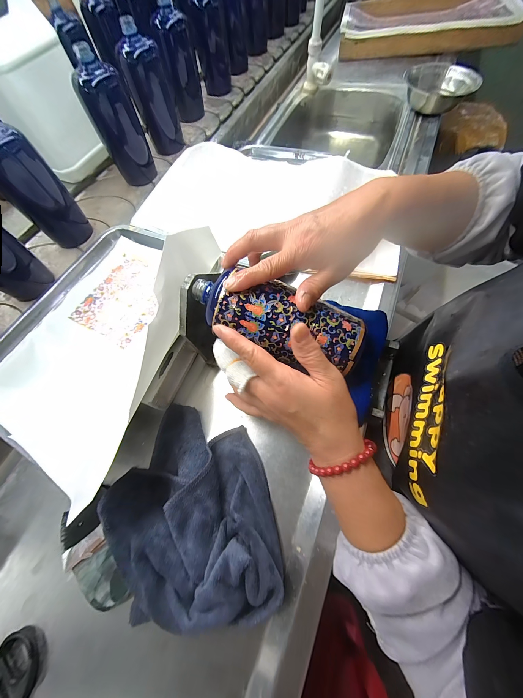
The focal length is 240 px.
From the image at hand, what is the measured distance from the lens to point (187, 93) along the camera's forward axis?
24.43 inches

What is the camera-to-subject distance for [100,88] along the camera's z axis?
0.412 meters

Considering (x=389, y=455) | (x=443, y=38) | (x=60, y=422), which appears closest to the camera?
(x=60, y=422)

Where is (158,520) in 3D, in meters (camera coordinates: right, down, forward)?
(-0.112, 0.187, 0.261)

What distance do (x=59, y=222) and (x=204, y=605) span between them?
61.1 centimetres

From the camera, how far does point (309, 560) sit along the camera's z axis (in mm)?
248

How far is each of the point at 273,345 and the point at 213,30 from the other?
37.79 inches

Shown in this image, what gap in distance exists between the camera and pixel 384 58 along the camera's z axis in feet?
2.476

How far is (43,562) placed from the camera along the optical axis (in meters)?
0.290

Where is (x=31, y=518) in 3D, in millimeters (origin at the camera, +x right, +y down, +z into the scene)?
(-302, 222, 313)

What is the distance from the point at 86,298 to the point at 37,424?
0.200m

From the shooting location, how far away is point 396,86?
26.39 inches

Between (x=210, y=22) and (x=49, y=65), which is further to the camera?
(x=210, y=22)

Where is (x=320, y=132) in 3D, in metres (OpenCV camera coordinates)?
(0.182, -0.670, 0.738)

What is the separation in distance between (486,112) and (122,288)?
171.4cm

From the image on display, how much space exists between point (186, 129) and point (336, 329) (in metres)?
0.755

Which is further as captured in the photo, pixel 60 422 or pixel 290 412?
pixel 60 422

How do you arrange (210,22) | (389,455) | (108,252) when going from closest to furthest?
(389,455) < (108,252) < (210,22)

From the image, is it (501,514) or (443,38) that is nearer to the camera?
(501,514)

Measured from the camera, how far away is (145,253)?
1.358ft

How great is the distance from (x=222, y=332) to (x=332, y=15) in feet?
4.988

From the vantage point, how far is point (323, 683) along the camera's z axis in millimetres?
435

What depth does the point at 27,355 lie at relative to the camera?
348 mm
